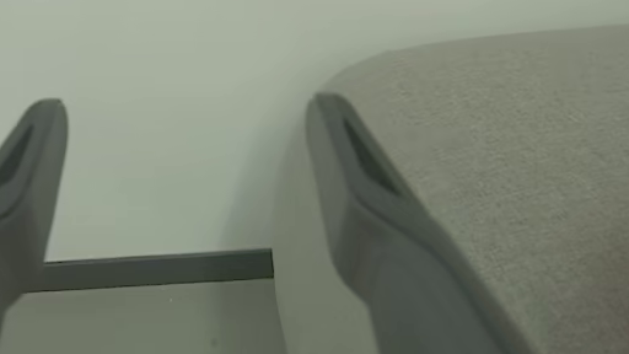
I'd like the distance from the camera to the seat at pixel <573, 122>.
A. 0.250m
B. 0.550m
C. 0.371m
C
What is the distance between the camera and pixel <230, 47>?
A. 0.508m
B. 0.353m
A
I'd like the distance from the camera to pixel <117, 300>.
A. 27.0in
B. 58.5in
A
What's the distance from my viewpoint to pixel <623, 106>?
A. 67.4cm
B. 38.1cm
B
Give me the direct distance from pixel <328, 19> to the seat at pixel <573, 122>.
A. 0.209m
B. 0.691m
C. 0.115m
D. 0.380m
A
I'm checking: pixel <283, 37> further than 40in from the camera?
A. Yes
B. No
B
